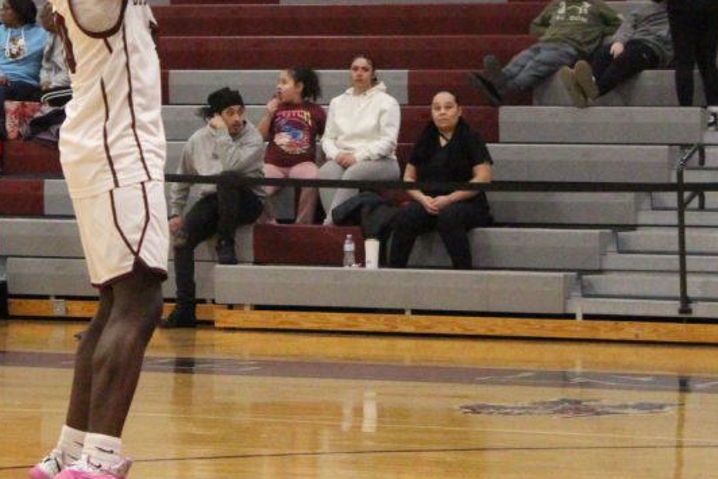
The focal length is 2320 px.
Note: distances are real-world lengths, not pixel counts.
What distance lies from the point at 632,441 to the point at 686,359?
435 centimetres

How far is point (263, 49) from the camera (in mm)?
17698

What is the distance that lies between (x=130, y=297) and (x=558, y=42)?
33.2 ft

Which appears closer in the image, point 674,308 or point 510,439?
point 510,439

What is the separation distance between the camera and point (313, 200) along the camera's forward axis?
15533 millimetres

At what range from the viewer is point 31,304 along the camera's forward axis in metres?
15.8

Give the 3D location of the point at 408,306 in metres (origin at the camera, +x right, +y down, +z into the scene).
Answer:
(0.31, 0.43, 14.76)

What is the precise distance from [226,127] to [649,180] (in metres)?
2.88

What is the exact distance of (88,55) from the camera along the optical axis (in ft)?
21.6

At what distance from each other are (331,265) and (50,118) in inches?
106

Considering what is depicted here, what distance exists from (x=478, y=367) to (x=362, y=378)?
1001mm

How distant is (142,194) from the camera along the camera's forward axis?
6567 millimetres

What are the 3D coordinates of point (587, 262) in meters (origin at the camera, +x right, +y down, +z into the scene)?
(1.45, 0.14, 14.97)

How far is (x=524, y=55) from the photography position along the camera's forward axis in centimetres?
1641

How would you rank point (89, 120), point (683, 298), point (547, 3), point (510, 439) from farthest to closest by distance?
point (547, 3), point (683, 298), point (510, 439), point (89, 120)

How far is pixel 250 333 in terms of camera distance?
1465 cm

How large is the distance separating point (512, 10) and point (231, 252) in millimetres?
3555

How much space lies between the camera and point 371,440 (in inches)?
348

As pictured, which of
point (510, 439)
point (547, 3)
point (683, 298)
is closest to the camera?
point (510, 439)

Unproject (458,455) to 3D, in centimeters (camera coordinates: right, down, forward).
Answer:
(35, 77, 835)

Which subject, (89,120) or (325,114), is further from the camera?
(325,114)

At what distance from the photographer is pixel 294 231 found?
15.2m

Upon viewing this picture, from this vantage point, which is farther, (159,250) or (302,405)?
(302,405)
